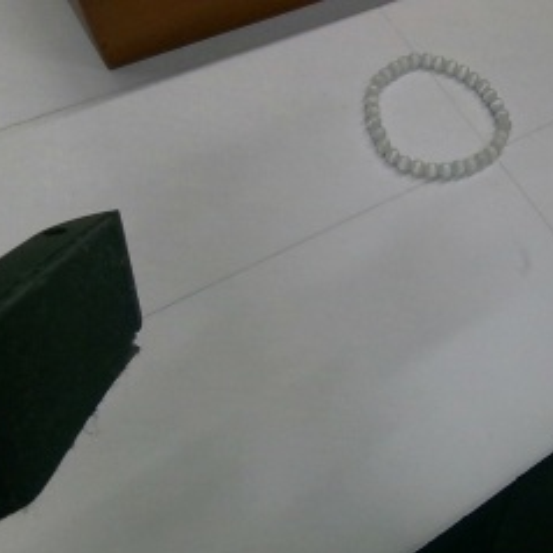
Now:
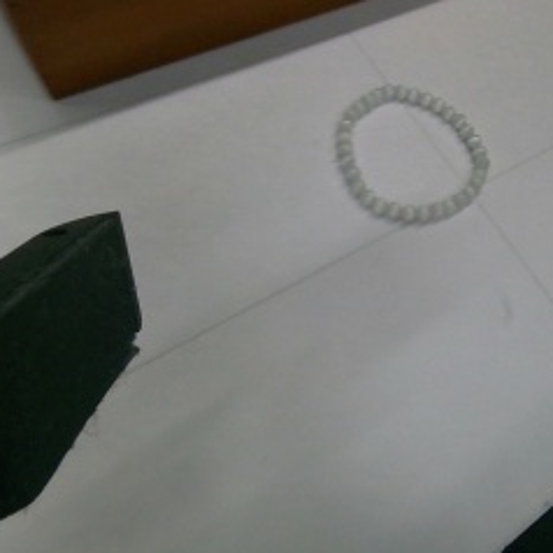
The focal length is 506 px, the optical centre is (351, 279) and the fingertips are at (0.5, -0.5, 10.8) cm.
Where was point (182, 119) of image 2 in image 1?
[222, 85]
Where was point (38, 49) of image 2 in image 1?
[96, 20]
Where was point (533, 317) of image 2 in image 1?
[551, 268]
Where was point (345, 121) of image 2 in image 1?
[372, 87]
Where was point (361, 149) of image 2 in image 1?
[387, 112]
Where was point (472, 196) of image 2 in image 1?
[494, 155]
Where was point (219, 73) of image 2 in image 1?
[257, 44]
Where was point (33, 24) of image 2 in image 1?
out of view
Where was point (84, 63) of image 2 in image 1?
[136, 35]
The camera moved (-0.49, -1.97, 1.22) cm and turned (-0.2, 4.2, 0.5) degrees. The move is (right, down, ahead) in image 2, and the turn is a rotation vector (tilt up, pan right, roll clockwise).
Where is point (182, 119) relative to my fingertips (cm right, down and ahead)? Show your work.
Match in image 1: (222, 85)
Lens distortion: small
Without the rotation = (222, 85) rotated by (0.2, -4.2, -0.5) degrees = (180, 80)
Shift in y = 80 − 119 = -39 px
Pixels from centre = 80 − 279 = -199 px
Depth = (focal length × move down − pixels from centre × move ahead) / shift = (506 × (-1.97) − (-199) × 1.22) / (-39) = (-996.82 − (-242.78)) / (-39) = -754.04 / (-39) = 19.3 cm
Right of the camera = (x − centre x) × depth / focal length = (182 − 351) × 19.3 / 506 = -6.4 cm
Down from the camera = (y − centre y) × depth / focal length = (119 − 279) × 19.3 / 506 = -6.1 cm
Offset = (right, down, depth) − fingertips = (-6.4, -6.1, 19.3) − (0.5, -0.5, 10.8) = (-6.9, -5.6, 8.5) cm
Would the fingertips close on that exact spot? no
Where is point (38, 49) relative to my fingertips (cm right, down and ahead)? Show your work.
Match in image 1: (96, 20)
Lens distortion: small
Without the rotation = (96, 20) rotated by (0.2, -4.2, -0.5) degrees = (45, 9)
Shift in y = 9 − 49 = -40 px
Pixels from centre = 9 − 279 = -270 px
Depth = (focal length × move down − pixels from centre × move ahead) / shift = (506 × (-1.97) − (-270) × 1.22) / (-40) = (-996.82 − (-329.4)) / (-40) = -667.42 / (-40) = 16.7 cm
Right of the camera = (x − centre x) × depth / focal length = (38 − 351) × 16.7 / 506 = -10.3 cm
Down from the camera = (y − centre y) × depth / focal length = (49 − 279) × 16.7 / 506 = -7.6 cm
Offset = (right, down, depth) − fingertips = (-10.3, -7.6, 16.7) − (0.5, -0.5, 10.8) = (-10.8, -7.1, 5.9) cm
Would the fingertips close on that exact spot? no
